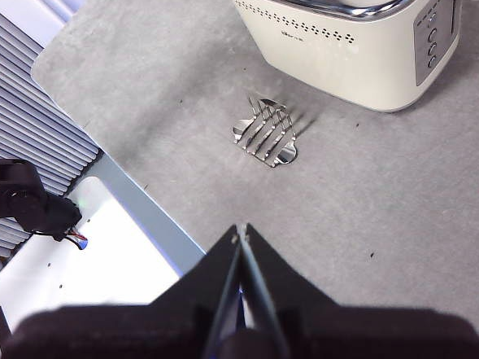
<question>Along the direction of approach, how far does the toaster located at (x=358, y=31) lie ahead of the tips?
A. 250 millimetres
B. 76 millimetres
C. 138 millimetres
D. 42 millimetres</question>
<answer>A</answer>
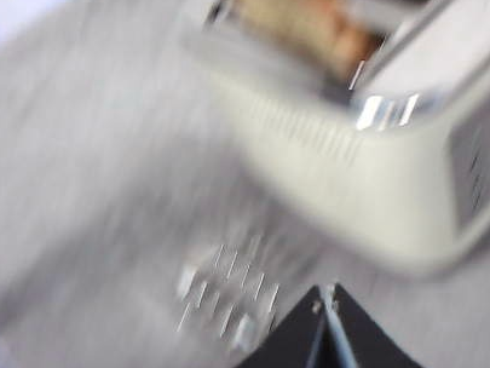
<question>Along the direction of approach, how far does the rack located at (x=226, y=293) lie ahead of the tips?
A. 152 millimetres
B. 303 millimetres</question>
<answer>B</answer>
